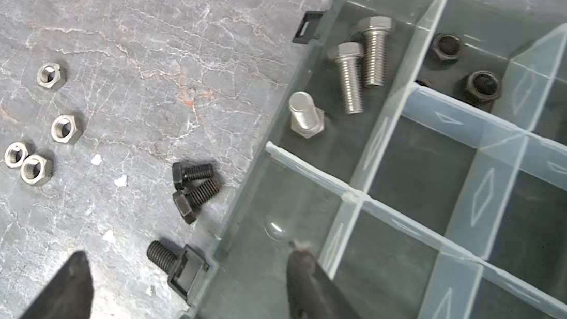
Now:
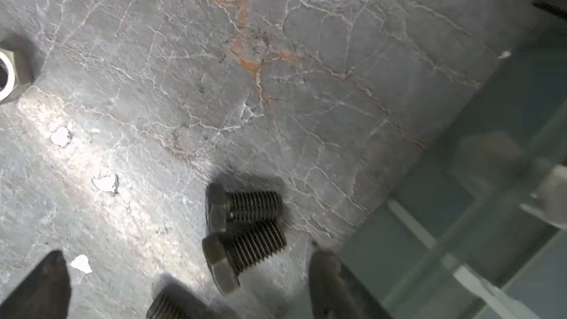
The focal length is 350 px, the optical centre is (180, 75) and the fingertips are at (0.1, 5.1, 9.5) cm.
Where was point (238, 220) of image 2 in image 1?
[190, 180]
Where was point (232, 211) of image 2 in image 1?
[186, 175]
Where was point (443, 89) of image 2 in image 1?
[283, 93]
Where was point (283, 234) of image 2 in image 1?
[216, 187]
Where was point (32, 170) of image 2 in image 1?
[81, 182]
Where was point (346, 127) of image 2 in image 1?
[242, 123]
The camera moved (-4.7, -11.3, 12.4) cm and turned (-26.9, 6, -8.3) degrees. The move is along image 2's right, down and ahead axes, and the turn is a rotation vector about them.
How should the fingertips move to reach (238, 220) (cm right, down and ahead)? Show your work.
Match in image 1: (190, 180)
Lens distortion: small
Without the rotation = (190, 180) rotated by (26.9, -6, 8.3) degrees = (150, 10)
Disparity in y = 10 - 220 = -210 px
Pixels from centre = 10 - 75 = -65 px
Depth = (focal length * move down - pixels from centre * move ahead) / disparity = (350 * (-11.3) - (-65) * 12.4) / (-210) = (-3955 - (-806)) / (-210) = -3149 / (-210) = 15.0 cm
Right of the camera ≈ 2.5 cm
Down from the camera ≈ 5.8 cm
From the fingertips = (right, down, depth) - fingertips = (2.5, 5.8, 15.0) - (0.1, 5.1, 9.5) = (2.4, 0.7, 5.5) cm
Would the fingertips close on that exact spot? no
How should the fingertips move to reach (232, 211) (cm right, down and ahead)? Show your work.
Match in image 1: (186, 175)
Lens distortion: small
Without the rotation = (186, 175) rotated by (26.9, -6, 8.3) degrees = (147, 5)
Disparity in y = 5 - 211 = -206 px
Pixels from centre = 5 - 75 = -70 px
Depth = (focal length * move down - pixels from centre * move ahead) / disparity = (350 * (-11.3) - (-70) * 12.4) / (-206) = (-3955 - (-868)) / (-206) = -3087 / (-206) = 15.0 cm
Right of the camera ≈ 2.2 cm
Down from the camera ≈ 5.4 cm
From the fingertips = (right, down, depth) - fingertips = (2.2, 5.4, 15.0) - (0.1, 5.1, 9.5) = (2.1, 0.3, 5.5) cm
Would the fingertips close on that exact spot? no
